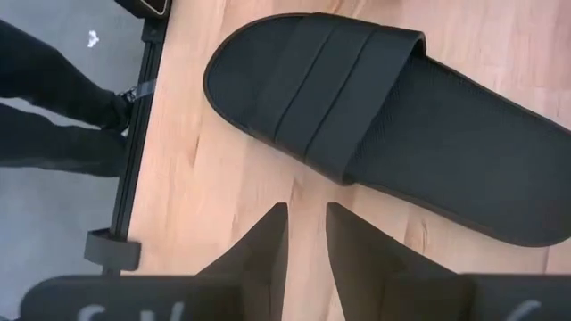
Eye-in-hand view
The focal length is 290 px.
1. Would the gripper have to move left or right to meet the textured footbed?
Right
